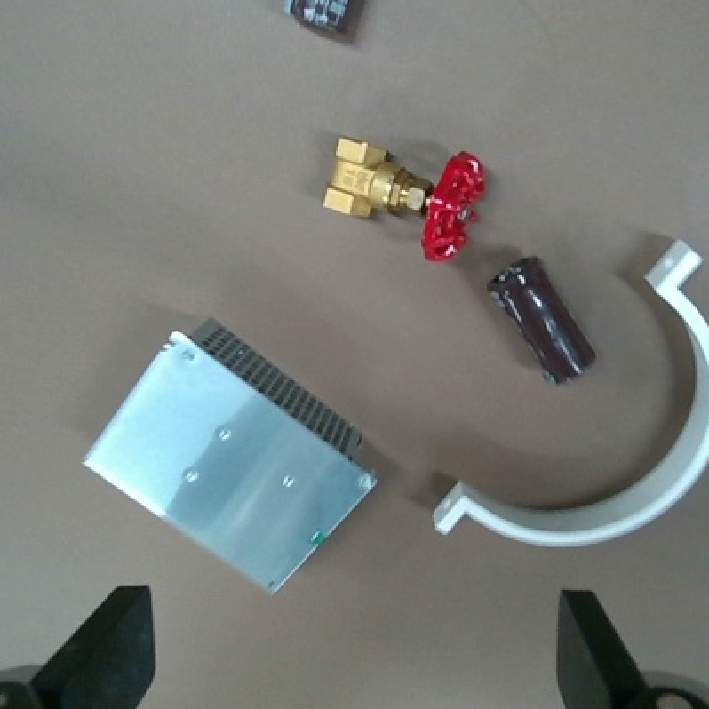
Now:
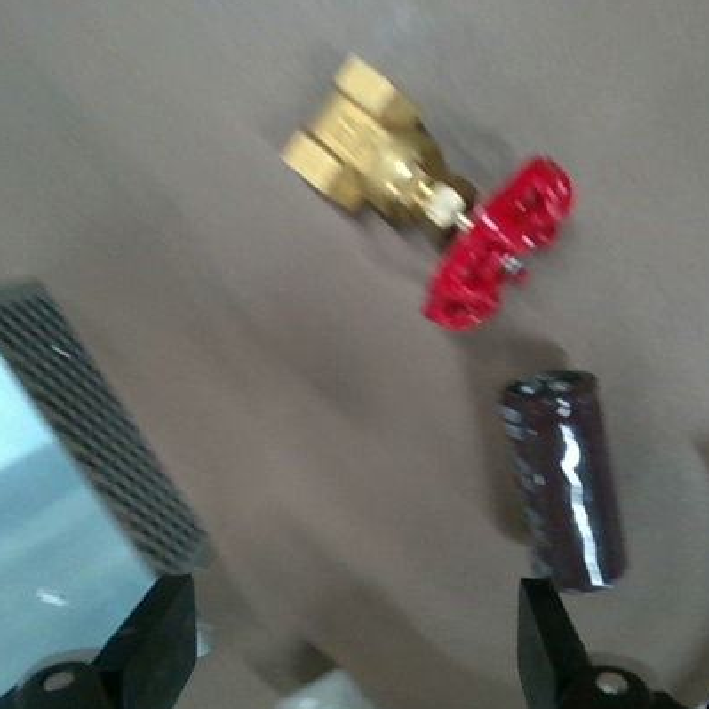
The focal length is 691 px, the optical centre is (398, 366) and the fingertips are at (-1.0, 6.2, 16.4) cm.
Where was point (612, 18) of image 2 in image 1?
[472, 53]
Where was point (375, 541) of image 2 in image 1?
[451, 397]
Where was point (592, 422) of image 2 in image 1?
[541, 282]
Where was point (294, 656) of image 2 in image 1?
[430, 482]
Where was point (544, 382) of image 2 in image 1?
[509, 270]
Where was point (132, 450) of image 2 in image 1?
[298, 392]
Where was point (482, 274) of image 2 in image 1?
[448, 228]
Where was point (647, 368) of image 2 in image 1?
[571, 240]
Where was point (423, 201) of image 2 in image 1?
[404, 199]
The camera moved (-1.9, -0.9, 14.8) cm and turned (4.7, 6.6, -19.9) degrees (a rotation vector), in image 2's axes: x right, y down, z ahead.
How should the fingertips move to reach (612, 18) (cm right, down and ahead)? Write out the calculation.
In image 1: (472, 53)
Lens distortion: small
Corrected for the turn = (472, 53) rotated by (-4.7, -6.6, 19.9) degrees = (481, 150)
Parallax in y = 150 − 18 = 132 px
Pixels from centre = 150 − 366 = -216 px
Depth = (focal length × move down − pixels from centre × move ahead) / parallax = (691 × (-0.9) − (-216) × 14.8) / 132 = (-621.9 − (-3196.8)) / 132 = 2574.9 / 132 = 19.5 cm
Right of the camera = (x − centre x) × depth / focal length = (612 − 398) × 19.5 / 691 = 6.0 cm
Down from the camera = (y − centre y) × depth / focal length = (18 − 366) × 19.5 / 691 = -9.8 cm
From the fingertips = (right, down, depth) − fingertips = (6.0, -9.8, 19.5) − (-1.0, 6.2, 16.4) = (7.0, -16.0, 3.1) cm
Is that point where the fingertips would close? no
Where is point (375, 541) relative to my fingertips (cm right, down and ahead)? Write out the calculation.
In image 1: (451, 397)
Lens distortion: small
Corrected for the turn = (451, 397) rotated by (-4.7, -6.6, 19.9) degrees = (349, 456)
Parallax in y = 456 − 541 = -85 px
Pixels from centre = 456 − 366 = 90 px
Depth = (focal length × move down − pixels from centre × move ahead) / parallax = (691 × (-0.9) − 90 × 14.8) / (-85) = (-621.9 − 1332) / (-85) = -1953.9 / (-85) = 23.0 cm
Right of the camera = (x − centre x) × depth / focal length = (375 − 398) × 23.0 / 691 = -0.8 cm
Down from the camera = (y − centre y) × depth / focal length = (541 − 366) × 23.0 / 691 = 5.8 cm
From the fingertips = (right, down, depth) − fingertips = (-0.8, 5.8, 23.0) − (-1.0, 6.2, 16.4) = (0.2, -0.4, 6.6) cm
Is that point where the fingertips would close? no
